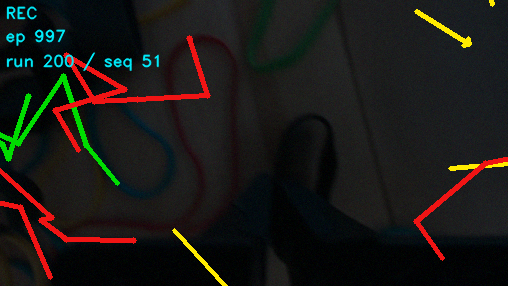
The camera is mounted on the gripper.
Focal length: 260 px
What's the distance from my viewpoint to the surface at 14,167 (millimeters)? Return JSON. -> {"estimate_mm": 118}
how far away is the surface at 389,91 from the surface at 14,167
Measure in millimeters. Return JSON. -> {"estimate_mm": 172}
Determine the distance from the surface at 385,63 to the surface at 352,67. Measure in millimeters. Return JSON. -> {"estimate_mm": 14}
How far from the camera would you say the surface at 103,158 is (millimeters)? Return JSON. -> {"estimate_mm": 116}
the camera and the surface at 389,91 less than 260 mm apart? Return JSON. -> {"estimate": true}
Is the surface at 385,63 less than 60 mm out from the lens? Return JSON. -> {"estimate": false}
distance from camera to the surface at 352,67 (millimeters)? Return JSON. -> {"estimate_mm": 112}
